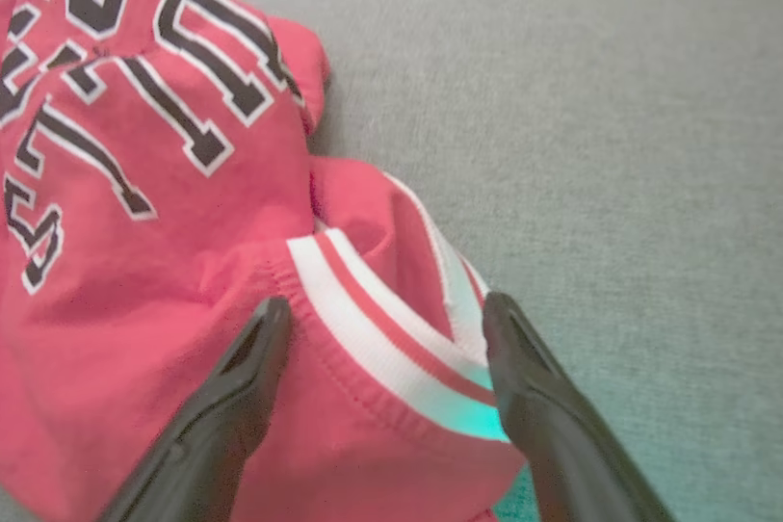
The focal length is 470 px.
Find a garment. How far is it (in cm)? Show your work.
Location: (110, 197)
Opposite edges: (4, 486), (363, 164)
Size in pixels = sqrt((363 - 4)**2 + (486 - 164)**2) = 482 px
Real size ~ 12.9 cm
Distance = focal length * real size / size in pixels = 470 * 12.9 / 482 = 12.6 cm
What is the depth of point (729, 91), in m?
0.20
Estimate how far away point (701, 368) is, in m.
0.14
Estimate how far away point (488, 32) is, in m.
0.24
